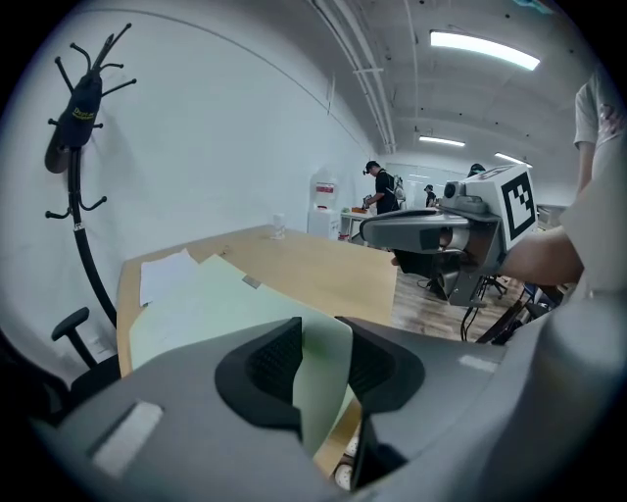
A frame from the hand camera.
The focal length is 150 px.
Operator: Is the point at (344, 295) more than 8in from where the picture was taken?
Robot: yes
Operator: How far into the scene is the point at (277, 257), counting from the camera (inches)?
Robot: 24.4in
Operator: Depth-wise, which is further back, the point at (323, 231) or the point at (215, 155)?
Robot: the point at (323, 231)
Operator: Which lies at a shorter distance from the camera: the point at (354, 155) or the point at (234, 141)?
Robot: the point at (234, 141)
Operator: What is the true 3D distance from the point at (323, 231) to the point at (234, 141) (inches)?
Robot: 46.8in
Operator: What depth does the camera see the point at (218, 219) at (inches)?
Robot: 32.8in
Operator: From the point at (277, 257), how far is the point at (344, 295) (inches)?
Robot: 13.2in
Operator: How far apart are the point at (215, 155) and the point at (354, 155) in real space, point to point (inches)?
Robot: 96.6in
